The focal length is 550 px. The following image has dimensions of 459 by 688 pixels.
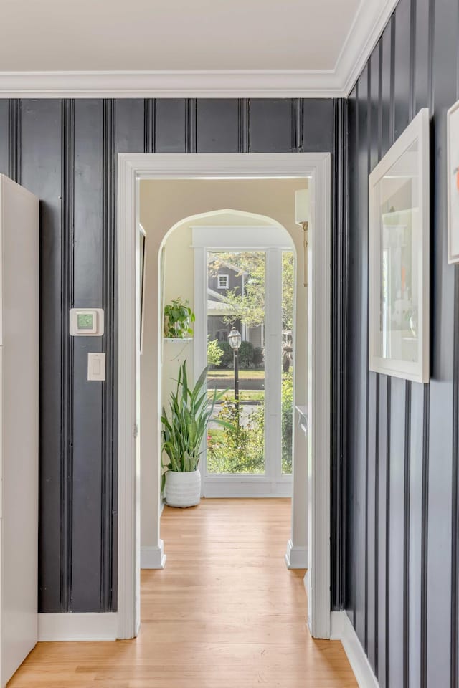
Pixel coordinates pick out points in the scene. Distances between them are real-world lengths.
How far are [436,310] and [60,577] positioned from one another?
2.18 m

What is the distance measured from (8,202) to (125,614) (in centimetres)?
196

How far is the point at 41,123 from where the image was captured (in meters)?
2.68

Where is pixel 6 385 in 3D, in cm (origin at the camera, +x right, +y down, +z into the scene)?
(-93, 17, 229)

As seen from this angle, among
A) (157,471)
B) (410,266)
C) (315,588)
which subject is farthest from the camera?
(157,471)

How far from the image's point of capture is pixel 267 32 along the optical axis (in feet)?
7.30

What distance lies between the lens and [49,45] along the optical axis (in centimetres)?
233

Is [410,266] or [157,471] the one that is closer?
[410,266]

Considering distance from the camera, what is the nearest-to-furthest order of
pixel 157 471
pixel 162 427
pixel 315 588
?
1. pixel 315 588
2. pixel 157 471
3. pixel 162 427

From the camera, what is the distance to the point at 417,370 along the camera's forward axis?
1562 mm

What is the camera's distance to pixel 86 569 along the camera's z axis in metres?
2.67

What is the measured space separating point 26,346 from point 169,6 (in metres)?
1.51

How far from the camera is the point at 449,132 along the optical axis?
1356 mm

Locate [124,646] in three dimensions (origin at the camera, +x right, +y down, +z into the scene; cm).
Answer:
(-49, 142, 260)

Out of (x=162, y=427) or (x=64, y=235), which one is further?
(x=162, y=427)

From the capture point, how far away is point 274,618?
284 cm

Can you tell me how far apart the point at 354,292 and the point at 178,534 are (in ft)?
7.90

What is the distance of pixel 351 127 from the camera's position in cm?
258

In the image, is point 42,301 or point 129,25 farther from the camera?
point 42,301

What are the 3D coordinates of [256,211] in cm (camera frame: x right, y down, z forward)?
(18, -90, 376)

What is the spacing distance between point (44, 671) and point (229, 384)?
2.94 meters

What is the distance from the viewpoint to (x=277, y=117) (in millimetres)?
2662

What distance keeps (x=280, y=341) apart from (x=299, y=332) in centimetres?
148
